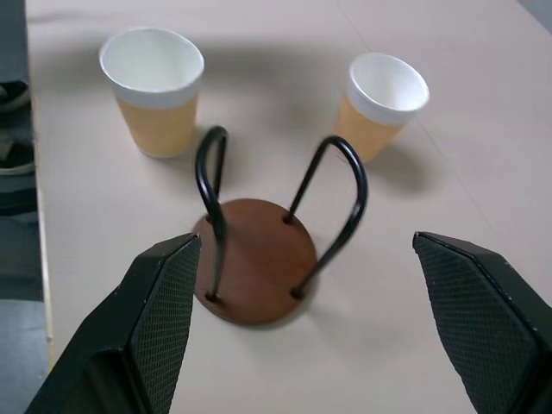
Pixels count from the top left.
Is the surface at 239,330 nearer to the point the photo was taken from than the surface at 473,331? Return a boolean.
False

Which is nearer in depth, the surface at 186,292 or the surface at 172,111?
surface at 186,292

please estimate depth for the surface at 160,294
Measure in centimeters. A rough figure will do.
7

Taking depth into account, what's the distance between the surface at 186,292 and the surface at 63,103 (centimeters)? A rough figure will do.
31

